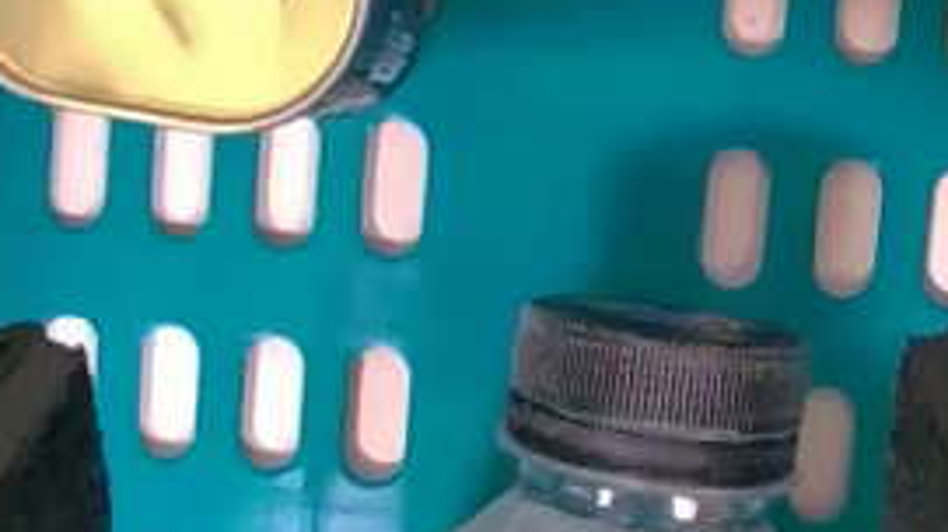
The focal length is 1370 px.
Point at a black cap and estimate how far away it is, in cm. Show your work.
Pixel: (638, 393)
Endpoints: (513, 377), (801, 414)
Span in pixels = √((801 − 513)² + (414 − 377)²) = 290 px
True span ≈ 3.8 cm
Depth = focal length × true span / span in pixels = 1370 × 3.8 / 290 = 18.0 cm
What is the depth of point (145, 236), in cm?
22.8
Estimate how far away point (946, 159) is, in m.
0.22
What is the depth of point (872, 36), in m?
0.22
